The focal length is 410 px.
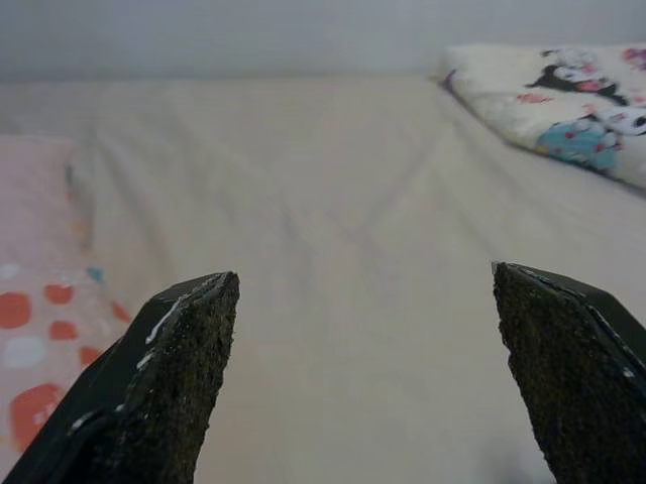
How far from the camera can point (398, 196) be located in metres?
0.641

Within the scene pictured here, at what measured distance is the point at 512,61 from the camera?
0.922 meters

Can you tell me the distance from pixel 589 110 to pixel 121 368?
0.892m

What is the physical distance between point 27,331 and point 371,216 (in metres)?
0.432

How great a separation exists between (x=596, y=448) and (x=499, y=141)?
0.800 metres

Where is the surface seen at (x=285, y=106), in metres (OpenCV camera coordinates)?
(-0.074, -0.287, 0.841)

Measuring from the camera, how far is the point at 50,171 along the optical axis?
1.629 feet

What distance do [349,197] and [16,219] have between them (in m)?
0.415

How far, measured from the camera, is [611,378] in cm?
6.2

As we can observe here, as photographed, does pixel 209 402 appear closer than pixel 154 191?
Yes

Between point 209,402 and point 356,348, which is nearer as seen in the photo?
point 209,402

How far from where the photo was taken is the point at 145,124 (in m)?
0.778

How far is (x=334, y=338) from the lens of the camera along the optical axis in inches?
17.76

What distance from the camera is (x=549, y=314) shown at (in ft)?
0.260

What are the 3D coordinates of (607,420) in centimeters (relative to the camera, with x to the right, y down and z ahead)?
(4.4, 2.7, 6.3)

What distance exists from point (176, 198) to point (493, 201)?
0.485 metres

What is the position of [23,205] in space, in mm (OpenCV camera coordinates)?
(-280, -39, 386)

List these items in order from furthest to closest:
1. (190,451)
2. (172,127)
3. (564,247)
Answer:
(172,127) > (564,247) > (190,451)

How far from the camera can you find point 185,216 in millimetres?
580

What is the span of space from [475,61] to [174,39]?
0.660 metres

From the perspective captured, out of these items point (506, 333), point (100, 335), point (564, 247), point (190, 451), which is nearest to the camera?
point (190, 451)

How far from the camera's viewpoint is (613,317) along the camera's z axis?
0.068 meters

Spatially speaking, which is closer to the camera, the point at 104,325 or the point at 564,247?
the point at 104,325
